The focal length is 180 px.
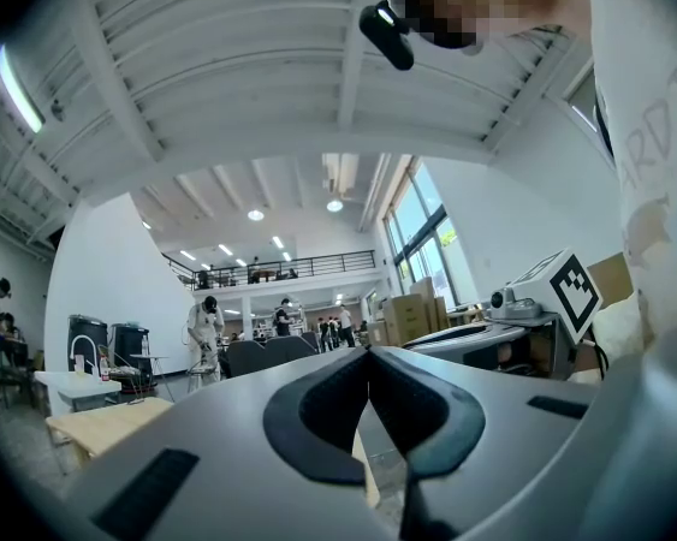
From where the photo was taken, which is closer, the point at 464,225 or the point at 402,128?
the point at 402,128

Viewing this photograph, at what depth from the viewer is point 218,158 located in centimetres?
136.8

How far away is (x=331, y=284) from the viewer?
20.461 feet

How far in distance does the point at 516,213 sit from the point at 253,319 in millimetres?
7154

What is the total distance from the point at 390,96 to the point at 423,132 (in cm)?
57.5

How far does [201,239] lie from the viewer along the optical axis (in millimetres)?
6282

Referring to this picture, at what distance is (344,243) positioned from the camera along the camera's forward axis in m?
6.700

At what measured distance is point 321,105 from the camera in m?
1.291

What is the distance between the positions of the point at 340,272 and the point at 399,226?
2537 millimetres

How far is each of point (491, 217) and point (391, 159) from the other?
3210mm

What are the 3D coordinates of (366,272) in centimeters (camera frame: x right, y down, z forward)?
(98.0, 7.1, 642.2)

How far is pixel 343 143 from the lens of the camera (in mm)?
1482

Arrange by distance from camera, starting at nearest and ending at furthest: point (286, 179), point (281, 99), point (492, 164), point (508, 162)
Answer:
point (281, 99)
point (508, 162)
point (492, 164)
point (286, 179)

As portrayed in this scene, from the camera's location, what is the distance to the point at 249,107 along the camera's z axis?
1.191 metres

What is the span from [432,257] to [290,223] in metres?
5.081

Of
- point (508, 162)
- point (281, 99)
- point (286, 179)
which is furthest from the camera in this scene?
point (286, 179)

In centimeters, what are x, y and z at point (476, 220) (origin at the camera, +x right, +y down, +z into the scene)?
(212.3, -75.3, 227.2)

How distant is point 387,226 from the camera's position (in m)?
6.402

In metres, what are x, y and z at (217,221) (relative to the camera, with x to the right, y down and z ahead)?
(-4.830, -1.831, 6.456)

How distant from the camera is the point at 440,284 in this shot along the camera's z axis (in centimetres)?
395.0

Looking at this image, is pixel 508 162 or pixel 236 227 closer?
pixel 508 162

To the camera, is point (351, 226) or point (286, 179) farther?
point (351, 226)

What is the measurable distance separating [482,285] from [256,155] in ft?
11.204
